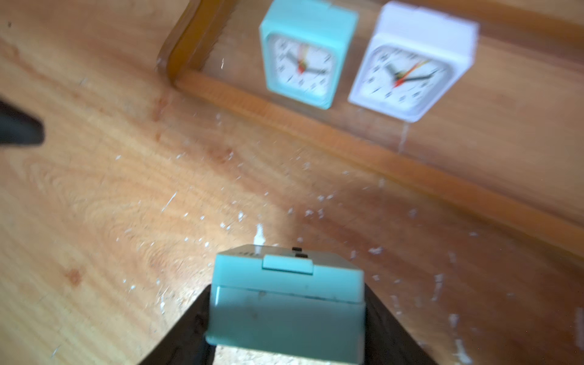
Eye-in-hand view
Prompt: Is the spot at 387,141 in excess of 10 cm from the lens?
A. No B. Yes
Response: B

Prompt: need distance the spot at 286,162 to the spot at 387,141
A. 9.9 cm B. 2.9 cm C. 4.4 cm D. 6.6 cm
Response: A

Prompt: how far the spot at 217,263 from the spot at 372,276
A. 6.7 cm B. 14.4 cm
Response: B

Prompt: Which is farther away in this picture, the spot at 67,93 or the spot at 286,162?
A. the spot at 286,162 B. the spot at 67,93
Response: B

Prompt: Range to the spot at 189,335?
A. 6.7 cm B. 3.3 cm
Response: A

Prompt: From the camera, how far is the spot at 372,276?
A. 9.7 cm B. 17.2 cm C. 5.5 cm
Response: B

